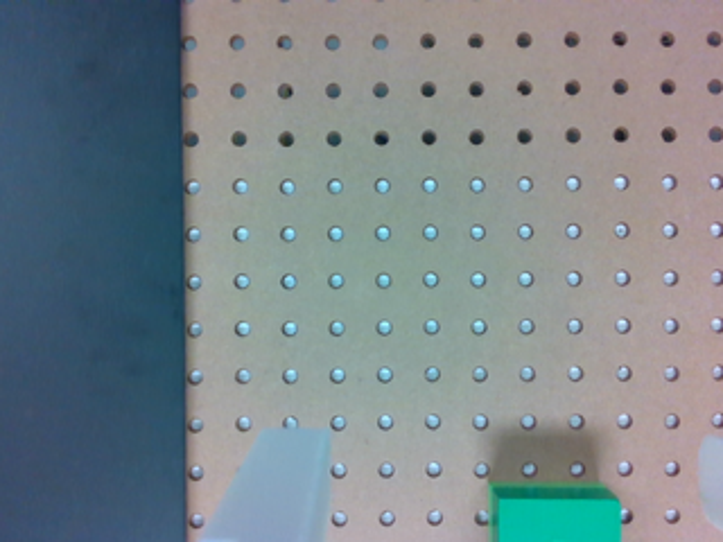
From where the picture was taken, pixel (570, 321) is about 37.5 cm away.
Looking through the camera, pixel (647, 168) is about 37.4 cm away.
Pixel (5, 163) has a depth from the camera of 37.1 cm.
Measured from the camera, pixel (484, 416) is 37.4 cm away.
